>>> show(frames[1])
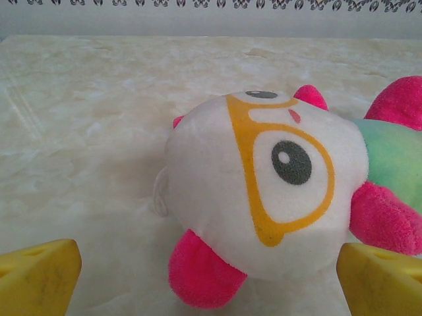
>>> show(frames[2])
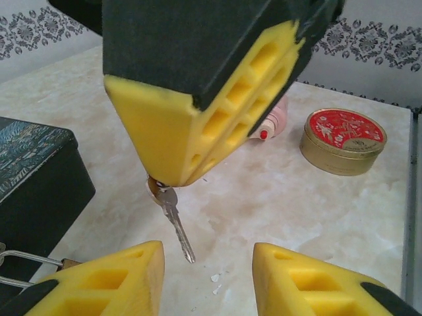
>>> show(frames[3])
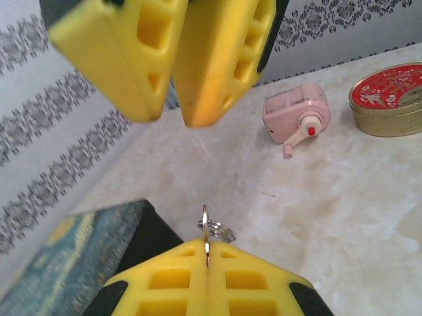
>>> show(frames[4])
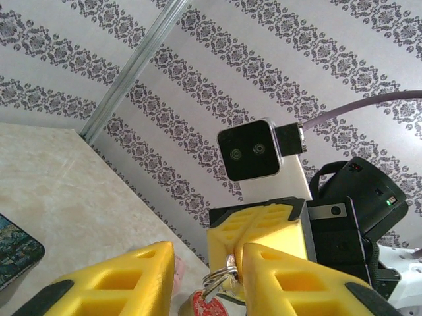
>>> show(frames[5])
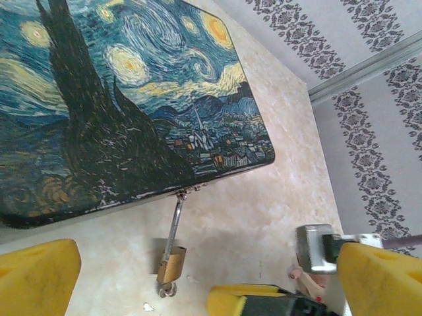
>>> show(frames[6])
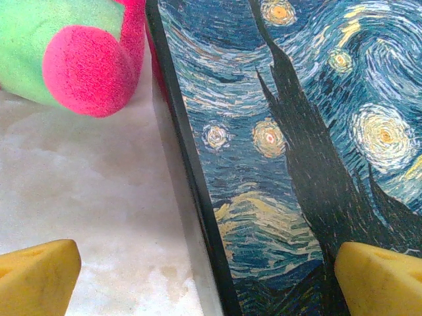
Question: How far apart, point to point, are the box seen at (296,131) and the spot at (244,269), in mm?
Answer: ~56 mm

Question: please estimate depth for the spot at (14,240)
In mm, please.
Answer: ~149 mm

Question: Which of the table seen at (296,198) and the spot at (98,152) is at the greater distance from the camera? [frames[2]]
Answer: The spot at (98,152)

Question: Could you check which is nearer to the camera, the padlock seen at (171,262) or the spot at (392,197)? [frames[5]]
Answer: The padlock seen at (171,262)

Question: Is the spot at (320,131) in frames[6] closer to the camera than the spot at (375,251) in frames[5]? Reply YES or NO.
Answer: NO

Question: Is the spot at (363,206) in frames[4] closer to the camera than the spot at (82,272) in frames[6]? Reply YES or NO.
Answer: NO

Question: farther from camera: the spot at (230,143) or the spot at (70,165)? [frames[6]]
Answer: The spot at (70,165)

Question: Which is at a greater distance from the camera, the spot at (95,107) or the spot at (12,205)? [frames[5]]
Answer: The spot at (95,107)

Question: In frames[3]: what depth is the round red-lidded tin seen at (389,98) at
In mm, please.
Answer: ~293 mm

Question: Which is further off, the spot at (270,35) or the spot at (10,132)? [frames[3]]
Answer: The spot at (10,132)

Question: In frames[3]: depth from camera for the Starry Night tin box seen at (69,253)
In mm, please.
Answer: ~298 mm

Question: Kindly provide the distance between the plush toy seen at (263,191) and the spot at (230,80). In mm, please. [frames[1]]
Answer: ~228 mm

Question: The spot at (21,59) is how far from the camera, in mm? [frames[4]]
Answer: ~546 mm

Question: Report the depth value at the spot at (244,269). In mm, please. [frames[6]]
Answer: ~87 mm

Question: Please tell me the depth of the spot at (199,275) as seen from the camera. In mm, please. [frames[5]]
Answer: ~263 mm

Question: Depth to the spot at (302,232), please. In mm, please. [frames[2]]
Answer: ~267 mm

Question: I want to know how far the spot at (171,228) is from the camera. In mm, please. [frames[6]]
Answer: ~168 mm

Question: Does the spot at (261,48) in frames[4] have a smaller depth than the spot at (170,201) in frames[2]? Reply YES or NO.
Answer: NO

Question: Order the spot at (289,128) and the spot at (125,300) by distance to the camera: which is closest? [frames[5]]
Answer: The spot at (125,300)

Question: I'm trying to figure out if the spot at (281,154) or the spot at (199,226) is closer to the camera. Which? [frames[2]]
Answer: The spot at (199,226)

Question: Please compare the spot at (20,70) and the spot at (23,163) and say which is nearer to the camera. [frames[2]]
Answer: The spot at (23,163)

